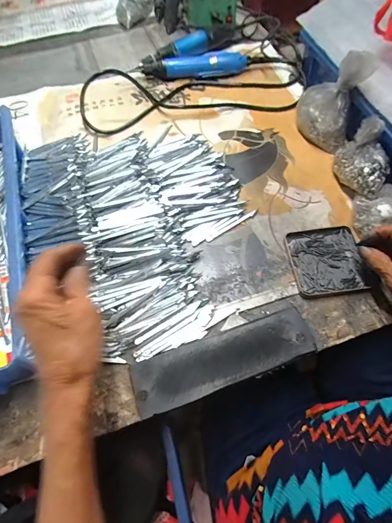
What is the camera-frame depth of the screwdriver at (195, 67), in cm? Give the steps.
Opposite edges: (143, 73), (248, 60)
Real size across the view ≈ 22.4 cm
Size in the image = √((248 − 143)² + (73 − 60)²) = 106 px
Focal length ≈ 290 px
Depth = focal length × real size / size in the image = 290 × 22.4 / 106 = 61.3 cm
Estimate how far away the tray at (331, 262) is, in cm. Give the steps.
Opposite edges: (297, 287), (376, 274)
Real size across the view ≈ 10.9 cm
Size in the image = √((376 − 297)² + (287 − 274)²) = 80 px
Depth = focal length × real size / size in the image = 290 × 10.9 / 80 = 39.5 cm
